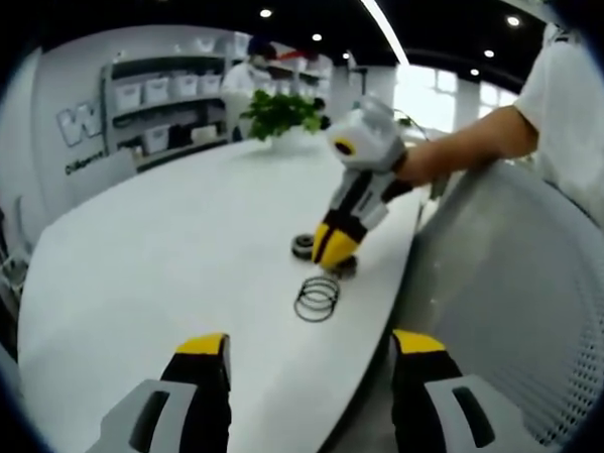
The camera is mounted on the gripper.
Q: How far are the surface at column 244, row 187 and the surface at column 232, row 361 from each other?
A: Straight line: 45.5 cm.
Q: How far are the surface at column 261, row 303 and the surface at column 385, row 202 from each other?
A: Straight line: 17.7 cm.
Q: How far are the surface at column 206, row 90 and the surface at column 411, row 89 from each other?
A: Straight line: 427.0 cm.
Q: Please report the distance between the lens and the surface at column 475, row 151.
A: The surface at column 475, row 151 sits about 21.2 cm away.
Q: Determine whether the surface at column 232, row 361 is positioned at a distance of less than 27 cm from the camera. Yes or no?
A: yes
